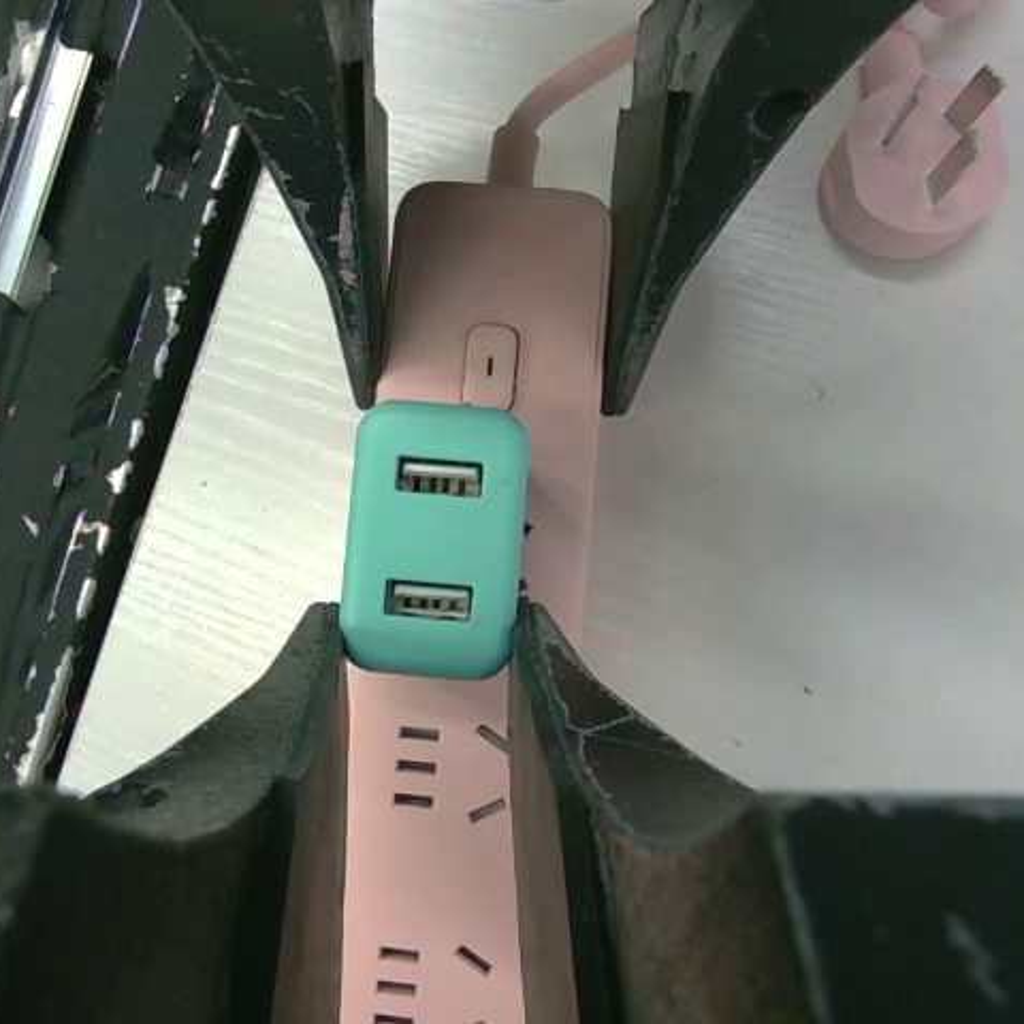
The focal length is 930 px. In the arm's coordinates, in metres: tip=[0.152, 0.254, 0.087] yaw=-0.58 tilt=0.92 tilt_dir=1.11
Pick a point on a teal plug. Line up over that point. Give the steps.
Teal plug: at (429, 598)
Where the gripper would land: (431, 619)
Gap right in the image ≈ 0.003 m
Gap up in the image ≈ 0.005 m
Image right, in the arm's axes = (cos(yaw), sin(yaw)) = (cos(-0.58), sin(-0.58)) = (0.836, -0.548)
Image up, in the arm's axes = (-sin(yaw), cos(yaw)) = (0.548, 0.836)
Move = gap right * image right + gap up * image up = 0.003 * (0.836, -0.548) + 0.005 * (0.548, 0.836) = (0.005, 0.003) m
Goal = tip + move = (0.152, 0.254) + (0.005, 0.003) = (0.157, 0.257) m
Distance to move = sqrt(0.005^2 + 0.003^2) = 0.006 m
Lined up before the move (within 0.02 m)? 0.006 < 0.02, so yes
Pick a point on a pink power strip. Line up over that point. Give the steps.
Pink power strip: at (500, 293)
Where the gripper would land: (431, 619)
Gap right in the image ≈ 0.009 m
Gap up in the image ≈ 0.061 m
Image right, in the arm's axes = (cos(yaw), sin(yaw)) = (cos(-0.58), sin(-0.58)) = (0.836, -0.548)
Image up, in the arm's axes = (-sin(yaw), cos(yaw)) = (0.548, 0.836)
Move = gap right * image right + gap up * image up = 0.009 * (0.836, -0.548) + 0.061 * (0.548, 0.836) = (0.041, 0.046) m
Goal = tip + move = (0.152, 0.254) + (0.041, 0.046) = (0.193, 0.300) m
Distance to move = sqrt(0.041^2 + 0.046^2) = 0.062 m
Lined up before the move (within 0.02 m)? 0.062 >= 0.02, so no
